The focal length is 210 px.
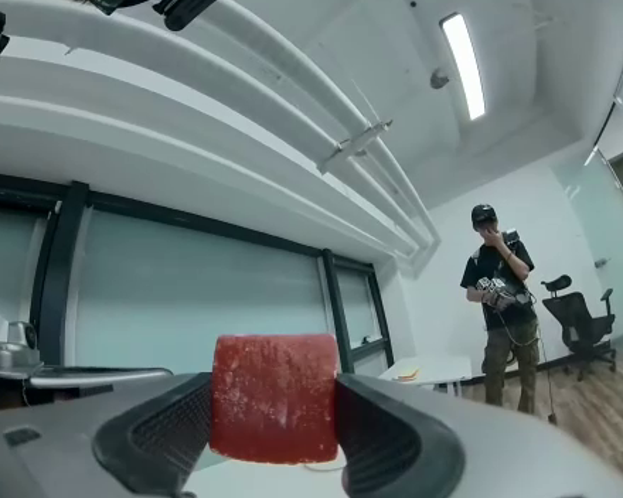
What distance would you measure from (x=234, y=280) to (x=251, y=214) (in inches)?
14.89

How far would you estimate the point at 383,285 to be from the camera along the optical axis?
2.399m

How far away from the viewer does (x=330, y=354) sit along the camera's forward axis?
98mm

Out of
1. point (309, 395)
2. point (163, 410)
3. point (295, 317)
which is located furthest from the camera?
point (295, 317)

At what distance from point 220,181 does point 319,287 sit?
1.144m

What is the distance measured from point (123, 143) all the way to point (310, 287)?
1.424 meters

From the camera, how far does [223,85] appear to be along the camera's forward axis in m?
0.659

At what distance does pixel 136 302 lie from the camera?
68.1 centimetres

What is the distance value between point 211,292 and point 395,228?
2098mm

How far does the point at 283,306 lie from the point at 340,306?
505mm

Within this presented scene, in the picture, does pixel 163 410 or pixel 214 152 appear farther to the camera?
pixel 214 152

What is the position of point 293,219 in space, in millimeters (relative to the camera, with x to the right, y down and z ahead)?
(-101, -172, 1269)

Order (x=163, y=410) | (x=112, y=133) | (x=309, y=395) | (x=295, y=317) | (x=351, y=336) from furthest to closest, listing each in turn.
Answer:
(x=351, y=336)
(x=295, y=317)
(x=112, y=133)
(x=309, y=395)
(x=163, y=410)

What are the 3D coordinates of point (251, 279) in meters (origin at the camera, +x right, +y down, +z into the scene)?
(-0.350, 0.177, 1.215)

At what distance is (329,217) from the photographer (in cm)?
148.6

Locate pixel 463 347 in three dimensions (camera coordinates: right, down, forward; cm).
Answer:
(207.3, 123.0, 248.3)

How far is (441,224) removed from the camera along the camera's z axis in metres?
3.061

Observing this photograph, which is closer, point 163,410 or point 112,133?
point 163,410

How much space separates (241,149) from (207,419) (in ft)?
3.657

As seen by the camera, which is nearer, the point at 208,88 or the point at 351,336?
the point at 208,88

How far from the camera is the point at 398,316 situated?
2.219m

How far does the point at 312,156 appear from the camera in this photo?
1.116m

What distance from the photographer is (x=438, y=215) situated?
3109 mm
